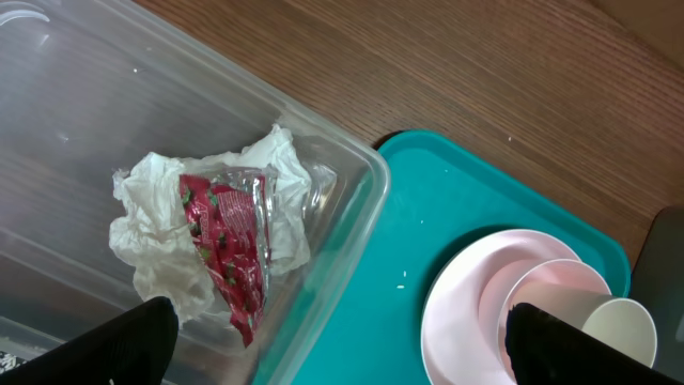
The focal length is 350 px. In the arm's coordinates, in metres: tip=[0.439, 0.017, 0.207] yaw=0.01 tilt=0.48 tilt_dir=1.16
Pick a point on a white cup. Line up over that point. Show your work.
White cup: pixel (613, 319)
Spot straight below the gripper: (294, 231)
Offset right in the image ~ 0.233 m
Offset up in the image ~ -0.062 m
Image right, in the arm's axes = (cos(yaw), sin(yaw)) = (cos(0.01), sin(0.01)) = (1.000, 0.010)
Image up, in the arm's axes = (-sin(yaw), cos(yaw)) = (-0.010, 1.000)
Move = offset right * image right + offset up * image up = 0.233 * (1.000, 0.010) + (-0.062) * (-0.010, 1.000) = (0.234, -0.060) m
Goal = tip + move = (0.439, 0.017) + (0.234, -0.060) = (0.673, -0.043) m
Length of the move = sqrt(0.234**2 + (-0.060)**2) = 0.242 m
Lined up before moving (within 0.02 m)? 0.242 >= 0.02, so no
